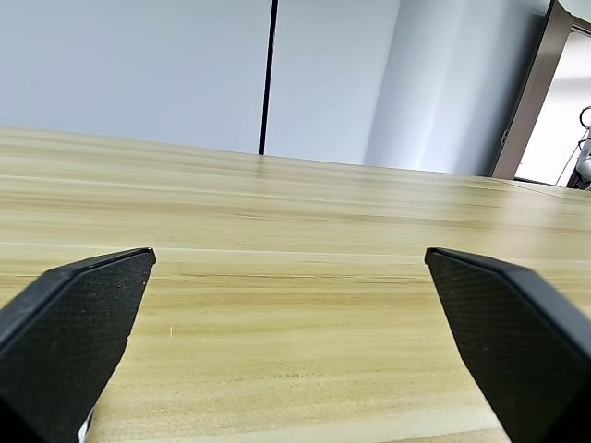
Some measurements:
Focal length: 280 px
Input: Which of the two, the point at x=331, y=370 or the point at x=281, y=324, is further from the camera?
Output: The point at x=281, y=324.
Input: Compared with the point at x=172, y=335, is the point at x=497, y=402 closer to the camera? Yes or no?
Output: Yes.
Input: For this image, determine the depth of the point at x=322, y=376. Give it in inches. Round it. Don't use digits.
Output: Five inches.
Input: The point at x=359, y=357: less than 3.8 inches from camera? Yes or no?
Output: No.
